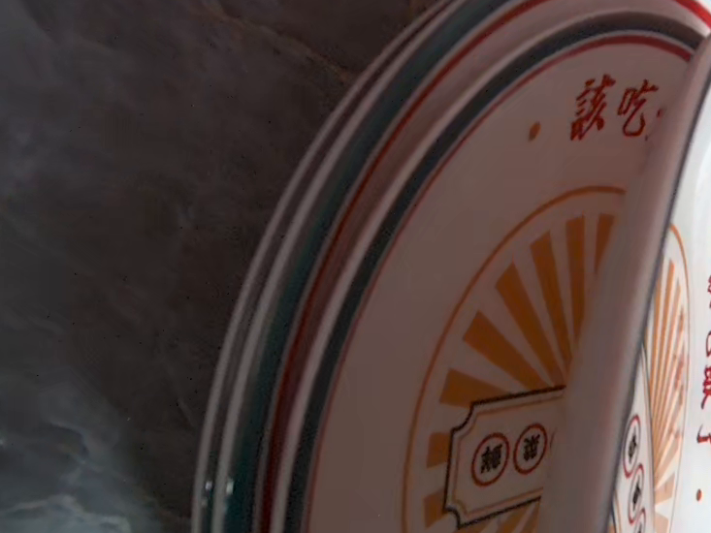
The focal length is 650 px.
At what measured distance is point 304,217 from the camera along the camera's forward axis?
0.093 metres

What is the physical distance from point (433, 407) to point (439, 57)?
0.058m

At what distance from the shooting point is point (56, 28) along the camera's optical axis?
0.341 ft

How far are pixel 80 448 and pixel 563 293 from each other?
91mm

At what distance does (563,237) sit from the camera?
134mm

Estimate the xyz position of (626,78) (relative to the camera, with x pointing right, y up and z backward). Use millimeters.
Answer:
(57, 37, -130)

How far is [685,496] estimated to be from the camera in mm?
177

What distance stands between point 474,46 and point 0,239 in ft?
0.233

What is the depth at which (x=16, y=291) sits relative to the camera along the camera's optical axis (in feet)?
0.348

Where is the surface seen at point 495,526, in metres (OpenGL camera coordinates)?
(0.031, -0.053, -0.137)

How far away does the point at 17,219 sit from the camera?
0.344 feet

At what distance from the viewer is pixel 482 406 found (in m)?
0.130

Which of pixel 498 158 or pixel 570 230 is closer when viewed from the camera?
pixel 498 158

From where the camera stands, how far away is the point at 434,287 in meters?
0.111

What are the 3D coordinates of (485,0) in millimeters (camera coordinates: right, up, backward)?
(21, 40, -103)

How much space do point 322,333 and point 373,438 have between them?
0.083 feet

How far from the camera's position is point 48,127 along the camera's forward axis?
105 millimetres

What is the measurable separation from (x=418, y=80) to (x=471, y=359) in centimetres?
5.2

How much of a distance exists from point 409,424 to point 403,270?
29 millimetres
